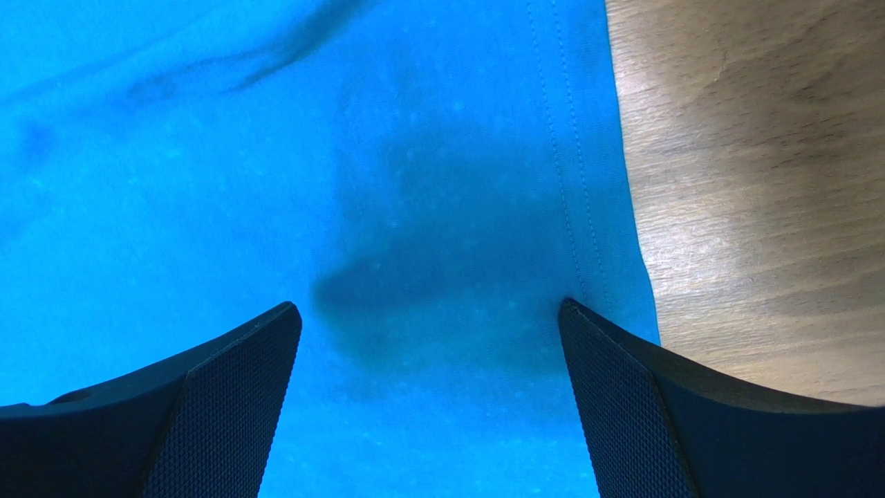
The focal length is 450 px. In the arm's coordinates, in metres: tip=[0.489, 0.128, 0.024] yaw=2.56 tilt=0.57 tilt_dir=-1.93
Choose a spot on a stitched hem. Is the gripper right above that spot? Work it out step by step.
Stitched hem: pixel (572, 176)
Spot straight below the gripper: (432, 304)
Error right in the image ≈ 0.044 m
Error up in the image ≈ 0.044 m
Image right, in the arm's axes = (cos(yaw), sin(yaw)) = (cos(2.56), sin(2.56)) = (-0.836, 0.549)
Image up, in the arm's axes = (-sin(yaw), cos(yaw)) = (-0.549, -0.836)
Move = error right × image right + error up × image up = 0.044 × (-0.836, 0.549) + 0.044 × (-0.549, -0.836) = (-0.061, -0.013) m
Target = tip + move = (0.489, 0.128) + (-0.061, -0.013) = (0.428, 0.115) m
Length of the move = √((-0.061)² + (-0.013)²) = 0.062 m
Lined up (within 0.02 m)? 0.062 ≥ 0.02, so no
